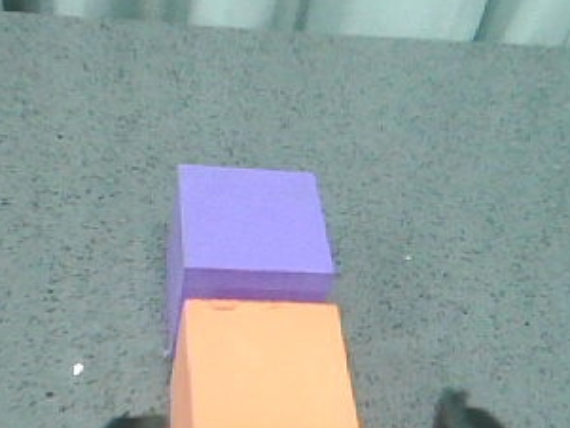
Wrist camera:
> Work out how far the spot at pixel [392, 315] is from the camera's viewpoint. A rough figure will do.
approx. 437 mm
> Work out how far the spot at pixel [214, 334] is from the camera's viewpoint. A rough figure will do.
approx. 333 mm
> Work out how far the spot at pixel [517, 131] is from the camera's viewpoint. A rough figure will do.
approx. 562 mm
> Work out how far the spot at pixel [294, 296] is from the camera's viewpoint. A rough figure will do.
approx. 372 mm
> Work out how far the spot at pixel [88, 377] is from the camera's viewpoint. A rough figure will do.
approx. 381 mm
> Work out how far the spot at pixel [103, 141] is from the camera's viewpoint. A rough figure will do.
approx. 488 mm
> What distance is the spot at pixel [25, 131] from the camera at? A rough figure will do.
approx. 482 mm
